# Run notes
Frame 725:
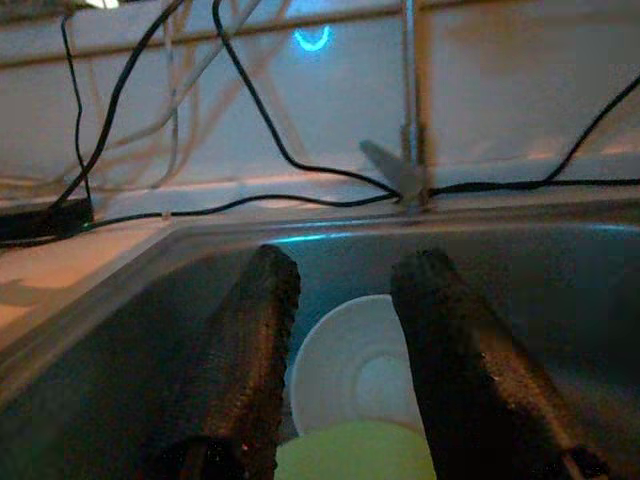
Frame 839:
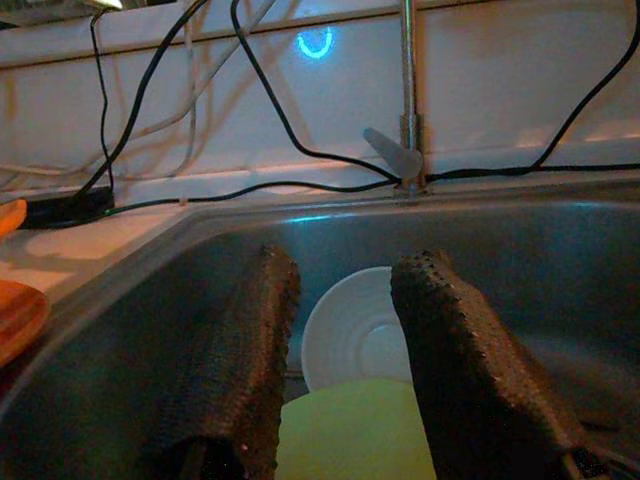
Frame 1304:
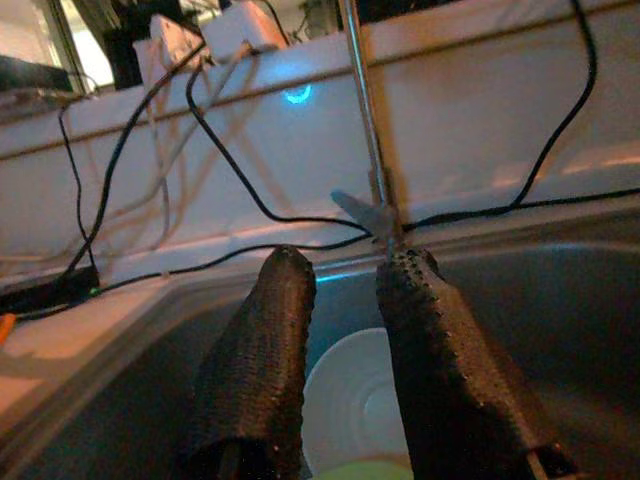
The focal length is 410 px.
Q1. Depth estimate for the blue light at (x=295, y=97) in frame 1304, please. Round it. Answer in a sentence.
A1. From the lens, the blue light at (x=295, y=97) in frame 1304 is about 0.46 m away.

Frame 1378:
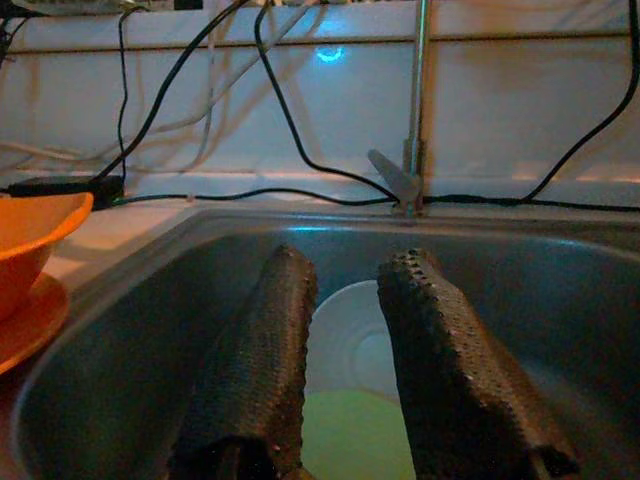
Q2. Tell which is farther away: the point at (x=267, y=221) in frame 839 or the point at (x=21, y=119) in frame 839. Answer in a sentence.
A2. Between the point at (x=267, y=221) in frame 839 and the point at (x=21, y=119) in frame 839, the more distant from the lens is the point at (x=21, y=119) in frame 839.

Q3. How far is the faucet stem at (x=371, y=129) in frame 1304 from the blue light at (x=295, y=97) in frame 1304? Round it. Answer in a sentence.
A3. The straight-line distance between the faucet stem at (x=371, y=129) in frame 1304 and the blue light at (x=295, y=97) in frame 1304 is 0.11 m.

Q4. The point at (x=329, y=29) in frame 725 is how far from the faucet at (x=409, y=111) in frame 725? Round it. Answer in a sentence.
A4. The actual distance between the faucet at (x=409, y=111) in frame 725 and the point at (x=329, y=29) in frame 725 is close to 0.13 m.

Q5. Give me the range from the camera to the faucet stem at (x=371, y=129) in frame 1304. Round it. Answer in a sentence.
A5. The distance between the lens and the faucet stem at (x=371, y=129) in frame 1304 is 0.41 m.

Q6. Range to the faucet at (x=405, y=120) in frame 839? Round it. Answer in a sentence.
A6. Along the camera's viewing axis, the faucet at (x=405, y=120) in frame 839 is 0.44 m out.

